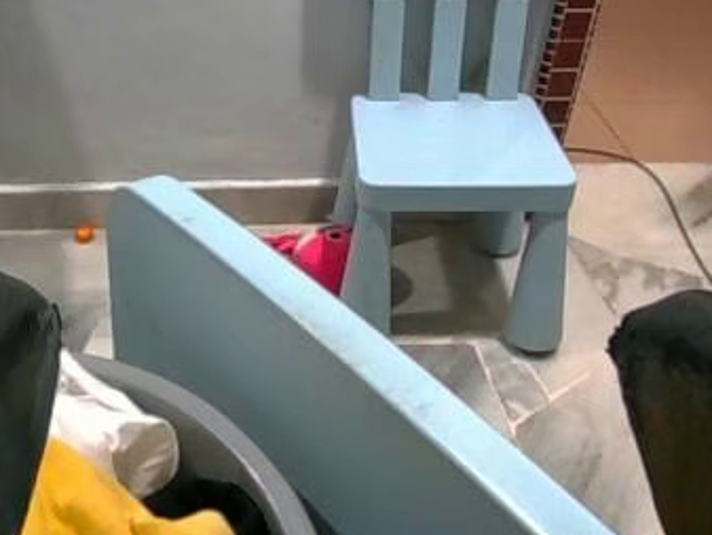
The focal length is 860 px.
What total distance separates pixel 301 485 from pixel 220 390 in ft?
0.244

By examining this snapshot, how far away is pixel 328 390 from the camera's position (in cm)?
39.0

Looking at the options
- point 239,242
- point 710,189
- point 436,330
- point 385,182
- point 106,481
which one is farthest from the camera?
point 710,189

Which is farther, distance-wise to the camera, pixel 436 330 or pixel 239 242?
pixel 436 330

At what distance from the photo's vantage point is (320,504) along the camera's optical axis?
1.339ft

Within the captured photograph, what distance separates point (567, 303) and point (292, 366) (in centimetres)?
110.0

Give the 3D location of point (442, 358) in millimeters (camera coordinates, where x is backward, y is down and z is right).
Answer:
(-1324, 138, 127)

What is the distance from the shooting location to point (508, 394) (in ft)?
4.191

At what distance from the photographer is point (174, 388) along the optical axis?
17.73 inches

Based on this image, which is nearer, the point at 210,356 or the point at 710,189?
the point at 210,356

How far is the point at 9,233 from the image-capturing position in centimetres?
147.8

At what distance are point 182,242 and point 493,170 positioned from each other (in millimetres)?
811

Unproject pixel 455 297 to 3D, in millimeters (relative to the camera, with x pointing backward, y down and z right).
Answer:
(-1433, 49, 158)

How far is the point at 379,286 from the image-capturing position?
1.258 meters

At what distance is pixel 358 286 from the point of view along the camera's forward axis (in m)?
1.261

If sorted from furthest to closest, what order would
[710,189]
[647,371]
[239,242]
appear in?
1. [710,189]
2. [239,242]
3. [647,371]

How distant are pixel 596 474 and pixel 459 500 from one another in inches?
35.46

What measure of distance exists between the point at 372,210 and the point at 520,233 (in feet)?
1.395

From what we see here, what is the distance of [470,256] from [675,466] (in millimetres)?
1426

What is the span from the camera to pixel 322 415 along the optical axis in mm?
395

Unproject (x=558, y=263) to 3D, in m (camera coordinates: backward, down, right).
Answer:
(-1.252, -0.005, 0.282)

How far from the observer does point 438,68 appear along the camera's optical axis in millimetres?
1353

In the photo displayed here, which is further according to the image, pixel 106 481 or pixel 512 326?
pixel 512 326
